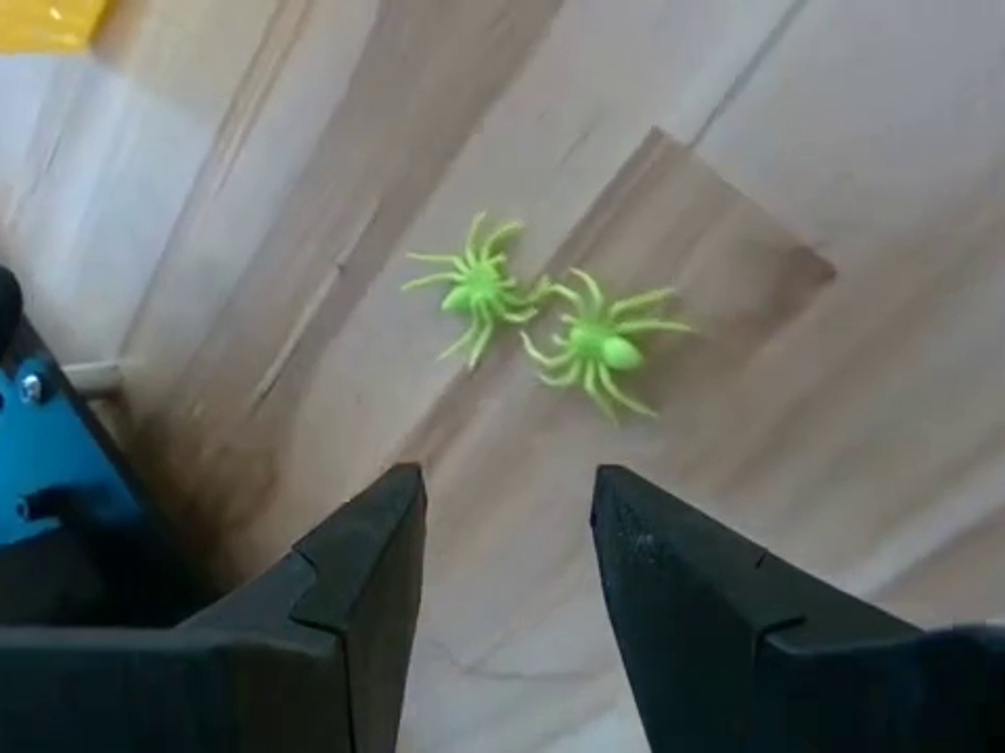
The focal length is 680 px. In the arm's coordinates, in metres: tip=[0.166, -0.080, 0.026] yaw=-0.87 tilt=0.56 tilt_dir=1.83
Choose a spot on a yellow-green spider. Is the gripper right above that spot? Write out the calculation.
Yellow-green spider: at (601, 352)
Spot straight below the gripper: (597, 451)
Error right in the picture ≈ 0.001 m
Error up in the picture ≈ 0.021 m
Picture right, in the arm's axes = (cos(yaw), sin(yaw)) = (cos(-0.87), sin(-0.87)) = (0.645, -0.764)
Picture up, in the arm's axes = (-sin(yaw), cos(yaw)) = (0.764, 0.645)
Move = error right × picture right + error up × picture up = 0.001 × (0.645, -0.764) + 0.021 × (0.764, 0.645) = (0.017, 0.013) m
New position = tip + move = (0.166, -0.080) + (0.017, 0.013) = (0.183, -0.067) m
Length of the move = √(0.017² + 0.013²) = 0.021 m
Lined up (within 0.02 m)? 0.021 ≥ 0.02, so no
